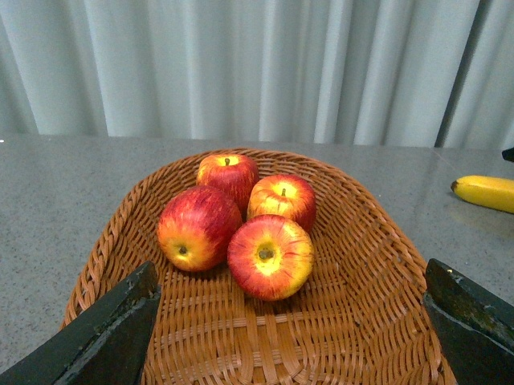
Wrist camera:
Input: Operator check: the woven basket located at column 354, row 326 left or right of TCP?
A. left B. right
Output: B.
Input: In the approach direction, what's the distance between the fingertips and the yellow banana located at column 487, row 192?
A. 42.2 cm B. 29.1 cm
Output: B.
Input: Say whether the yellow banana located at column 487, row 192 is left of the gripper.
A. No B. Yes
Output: A.
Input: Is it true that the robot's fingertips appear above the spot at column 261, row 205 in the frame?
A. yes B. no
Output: B.
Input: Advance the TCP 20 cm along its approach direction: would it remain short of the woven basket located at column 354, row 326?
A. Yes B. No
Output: B.
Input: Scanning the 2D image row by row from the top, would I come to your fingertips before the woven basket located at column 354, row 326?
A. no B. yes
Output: B.
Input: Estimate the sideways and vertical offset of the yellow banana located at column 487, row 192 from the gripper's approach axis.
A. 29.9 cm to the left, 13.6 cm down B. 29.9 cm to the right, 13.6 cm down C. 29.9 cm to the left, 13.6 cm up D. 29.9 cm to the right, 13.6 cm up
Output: B.
